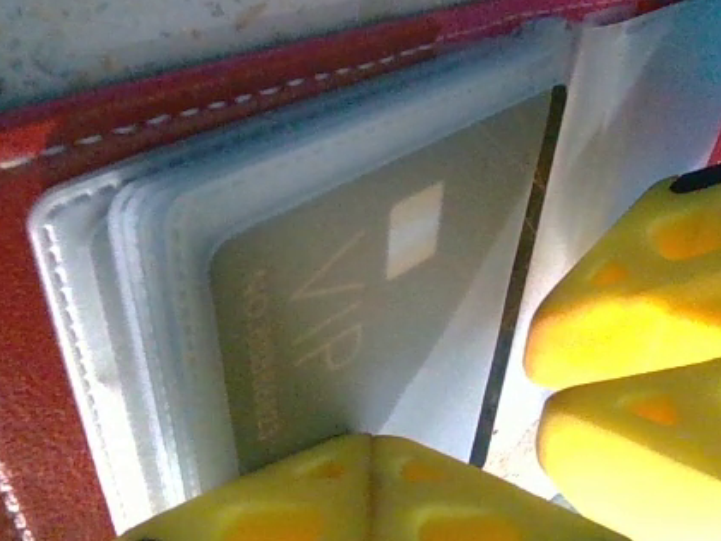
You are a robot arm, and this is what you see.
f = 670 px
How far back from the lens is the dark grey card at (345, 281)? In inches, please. 3.0in or so.
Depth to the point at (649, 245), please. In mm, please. 107mm, roughly.
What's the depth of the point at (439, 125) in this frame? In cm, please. Approximately 7.4cm.
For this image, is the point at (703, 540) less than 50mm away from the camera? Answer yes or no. No
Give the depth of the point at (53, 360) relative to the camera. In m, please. Approximately 0.062m.
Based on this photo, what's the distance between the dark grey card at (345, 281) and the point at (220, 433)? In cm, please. About 2.1cm apart.
